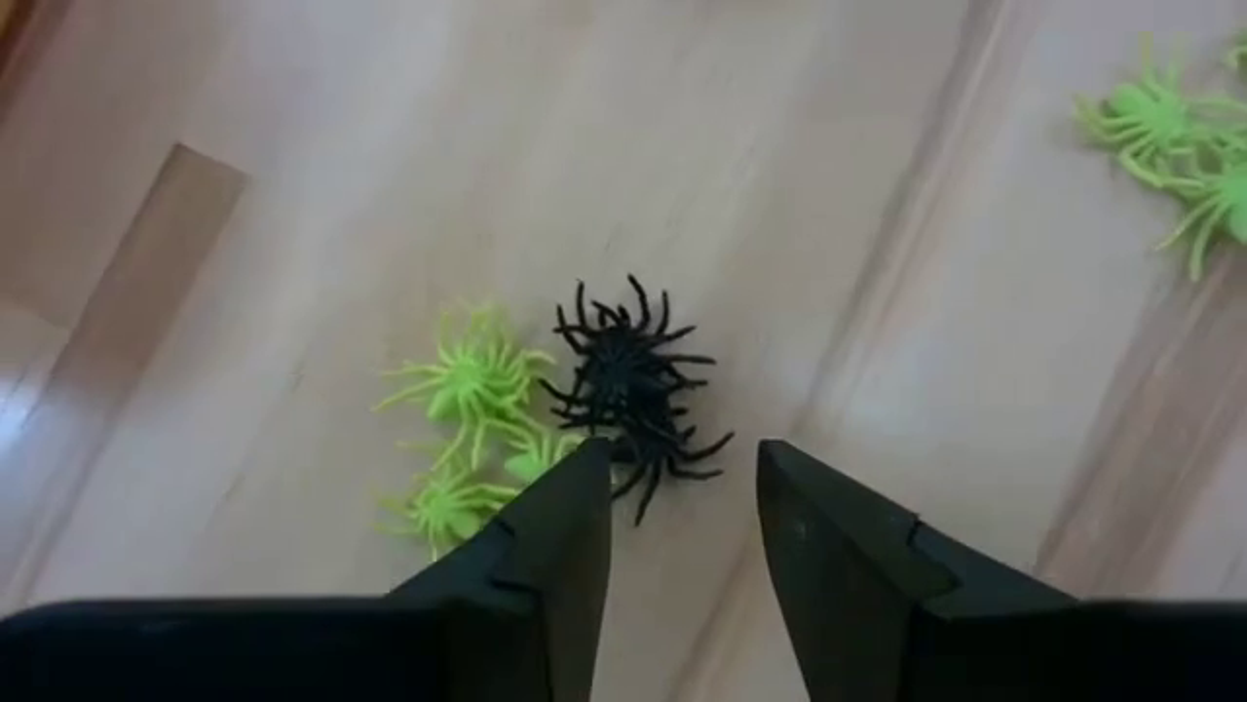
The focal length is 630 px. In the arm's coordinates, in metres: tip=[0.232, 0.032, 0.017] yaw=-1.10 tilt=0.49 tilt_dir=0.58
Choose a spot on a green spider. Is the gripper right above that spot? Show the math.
Green spider: at (474, 387)
Going straight down, the gripper lands at: (684, 463)
Error right in the picture ~ -0.045 m
Error up in the picture ~ 0.016 m
Picture right, in the arm's axes = (cos(yaw), sin(yaw)) = (cos(-1.10), sin(-1.10)) = (0.454, -0.891)
Picture up, in the arm's axes = (-sin(yaw), cos(yaw)) = (0.891, 0.454)
Move = error right * picture right + error up * picture up = -0.045 * (0.454, -0.891) + 0.016 * (0.891, 0.454) = (-0.006, 0.047) m
New position = tip + move = (0.232, 0.032) + (-0.006, 0.047) = (0.226, 0.079) m
Length of the move = sqrt((-0.006)**2 + 0.047**2) = 0.047 m
Lined up (within 0.02 m)? 0.047 >= 0.02, so no
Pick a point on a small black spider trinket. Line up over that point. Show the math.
Small black spider trinket: at (630, 381)
Going straight down, the gripper lands at: (684, 463)
Error right in the picture ~ -0.011 m
Error up in the picture ~ 0.018 m
Picture right, in the arm's axes = (cos(yaw), sin(yaw)) = (cos(-1.10), sin(-1.10)) = (0.454, -0.891)
Picture up, in the arm's axes = (-sin(yaw), cos(yaw)) = (0.891, 0.454)
Move = error right * picture right + error up * picture up = -0.011 * (0.454, -0.891) + 0.018 * (0.891, 0.454) = (0.011, 0.018) m
New position = tip + move = (0.232, 0.032) + (0.011, 0.018) = (0.243, 0.050) m
Length of the move = sqrt(0.011**2 + 0.018**2) = 0.021 m
Lined up to begin with (within 0.02 m)? 0.021 >= 0.02, so no
